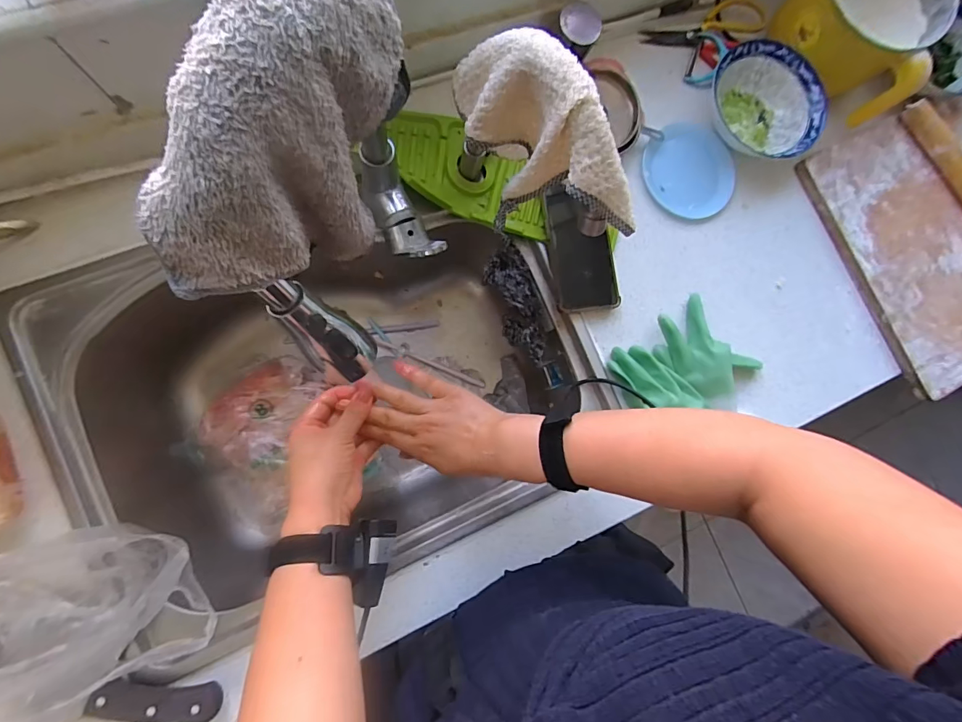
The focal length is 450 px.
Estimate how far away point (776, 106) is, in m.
0.544
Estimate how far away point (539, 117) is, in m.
0.324
